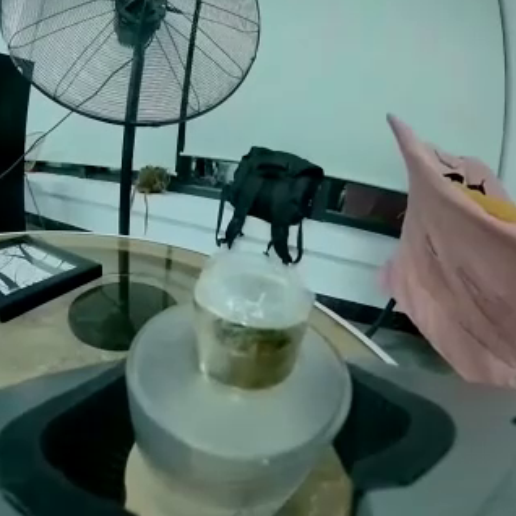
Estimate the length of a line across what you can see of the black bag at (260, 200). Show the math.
Actual size ≈ 44.0 cm
Endpoints: (223, 190), (311, 215)
Size in the image = sqrt((311 - 223)^2 + (215 - 190)^2) = 91 px
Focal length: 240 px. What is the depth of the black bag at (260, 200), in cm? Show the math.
Depth = focal length * actual size / size in the image = 240 * 44.0 / 91 = 116.0 cm
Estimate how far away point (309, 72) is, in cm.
113.2
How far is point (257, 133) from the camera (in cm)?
129.5
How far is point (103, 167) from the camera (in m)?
1.79
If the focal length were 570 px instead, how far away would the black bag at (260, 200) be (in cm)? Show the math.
Depth = focal length * actual size / size in the image = 570 * 44.0 / 91 = 275.6 cm
